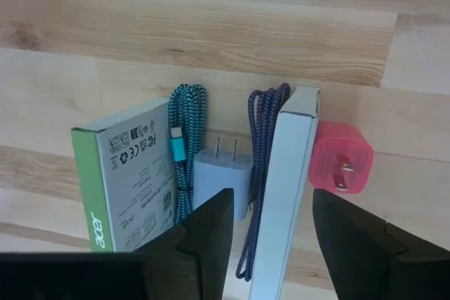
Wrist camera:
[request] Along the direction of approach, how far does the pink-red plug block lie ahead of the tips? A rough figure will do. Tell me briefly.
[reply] I'd say 5cm.
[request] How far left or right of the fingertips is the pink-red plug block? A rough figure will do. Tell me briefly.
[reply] Should be 4cm right.
